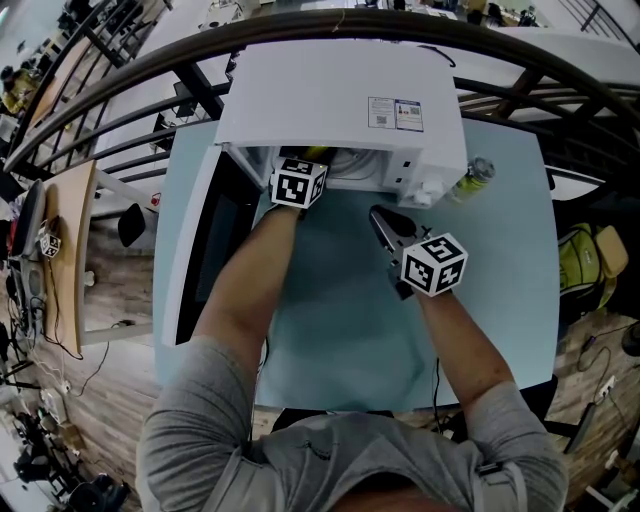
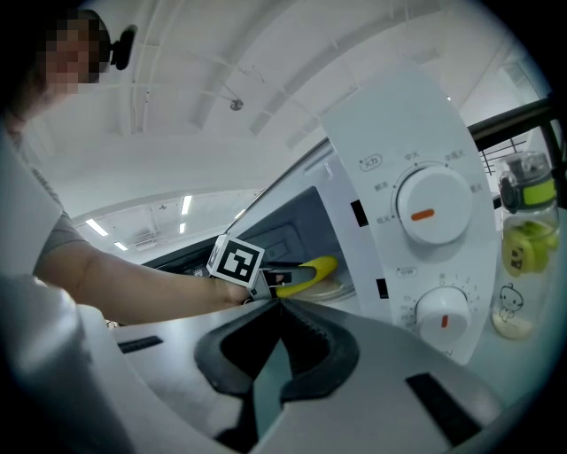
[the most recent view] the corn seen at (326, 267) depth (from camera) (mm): 272
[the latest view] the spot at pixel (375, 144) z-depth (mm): 62
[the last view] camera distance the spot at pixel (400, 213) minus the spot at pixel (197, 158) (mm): -1925
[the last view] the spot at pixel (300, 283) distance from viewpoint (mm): 236
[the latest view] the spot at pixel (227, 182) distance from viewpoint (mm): 2334
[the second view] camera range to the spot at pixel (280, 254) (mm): 462
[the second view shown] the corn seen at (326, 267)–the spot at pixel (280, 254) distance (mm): 215
